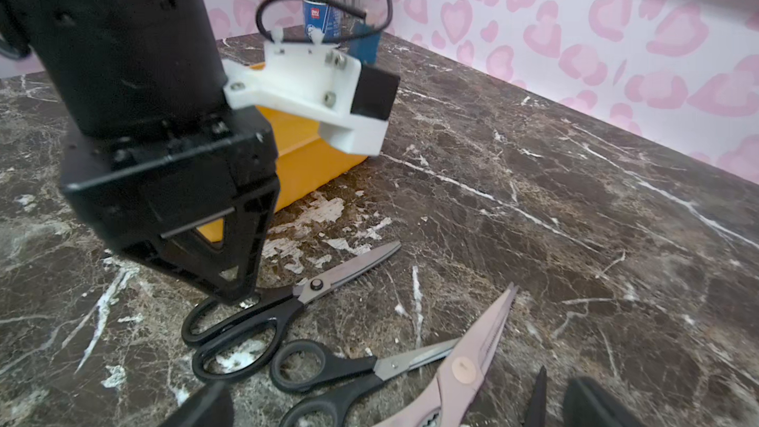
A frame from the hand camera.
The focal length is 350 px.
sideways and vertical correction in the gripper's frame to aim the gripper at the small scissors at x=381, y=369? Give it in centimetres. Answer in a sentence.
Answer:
It's 0.9 centimetres to the left and 10.4 centimetres down in the gripper's frame.
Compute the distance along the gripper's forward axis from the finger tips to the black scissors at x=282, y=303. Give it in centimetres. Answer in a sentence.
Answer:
Along the tool axis, the black scissors at x=282, y=303 sits beyond the tool tip by 13.1 centimetres.
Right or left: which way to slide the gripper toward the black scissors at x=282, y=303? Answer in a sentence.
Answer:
To reach the black scissors at x=282, y=303, the hand has to go left.
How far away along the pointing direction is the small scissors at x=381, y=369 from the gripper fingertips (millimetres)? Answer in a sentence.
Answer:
For the fingertips to be even with the small scissors at x=381, y=369, the arm must advance 95 millimetres.
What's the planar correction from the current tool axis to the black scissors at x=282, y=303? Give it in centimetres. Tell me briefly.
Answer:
It's 8.0 centimetres to the left and 8.6 centimetres down.
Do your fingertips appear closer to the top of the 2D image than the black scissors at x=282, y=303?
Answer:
No.
